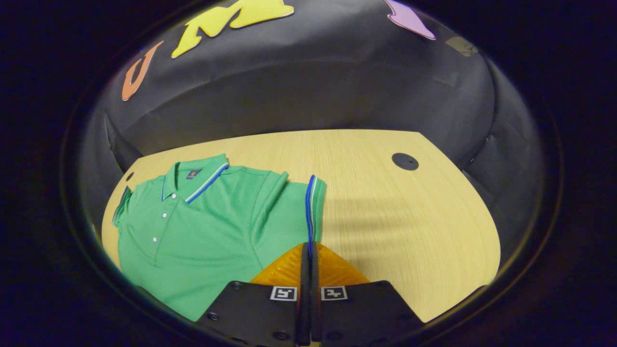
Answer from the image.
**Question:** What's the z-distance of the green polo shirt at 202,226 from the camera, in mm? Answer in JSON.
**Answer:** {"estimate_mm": 156}

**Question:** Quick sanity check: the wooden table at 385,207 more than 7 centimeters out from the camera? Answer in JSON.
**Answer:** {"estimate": true}

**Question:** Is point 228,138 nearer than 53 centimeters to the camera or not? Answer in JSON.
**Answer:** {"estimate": true}

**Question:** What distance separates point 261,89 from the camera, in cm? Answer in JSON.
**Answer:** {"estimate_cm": 27.2}

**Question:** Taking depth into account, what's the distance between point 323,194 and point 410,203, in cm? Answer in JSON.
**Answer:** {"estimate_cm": 12.2}

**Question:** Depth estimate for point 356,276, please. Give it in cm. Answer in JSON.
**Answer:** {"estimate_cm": 7.8}

